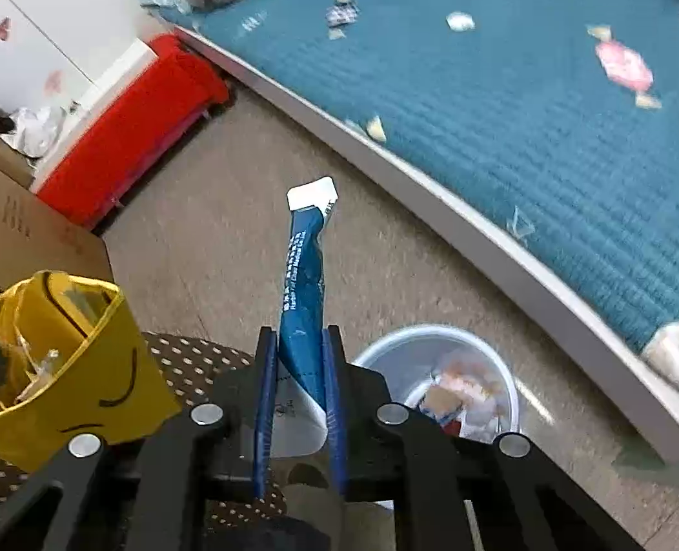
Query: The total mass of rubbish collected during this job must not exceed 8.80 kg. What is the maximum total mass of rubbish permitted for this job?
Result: 8.80 kg
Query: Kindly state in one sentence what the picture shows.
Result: The picture shows a gripper holding a crumpled wrapper over a room floor, with containers below and a blue fabric-covered surface alongside.
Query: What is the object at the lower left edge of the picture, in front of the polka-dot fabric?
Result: A yellow container with a smiling face
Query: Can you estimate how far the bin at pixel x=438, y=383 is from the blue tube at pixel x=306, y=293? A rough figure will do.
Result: 63 centimeters
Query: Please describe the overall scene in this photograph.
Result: A black gripper holds a blue and white wrapper above a floor, with a round pale bin containing rubbish below it. A yellow container with a smiling face stands on the left, near a cardboard box and a bright red object. On the right is a raised surface covered in blue ribbed fabric, with candies and small scraps scattered on it.
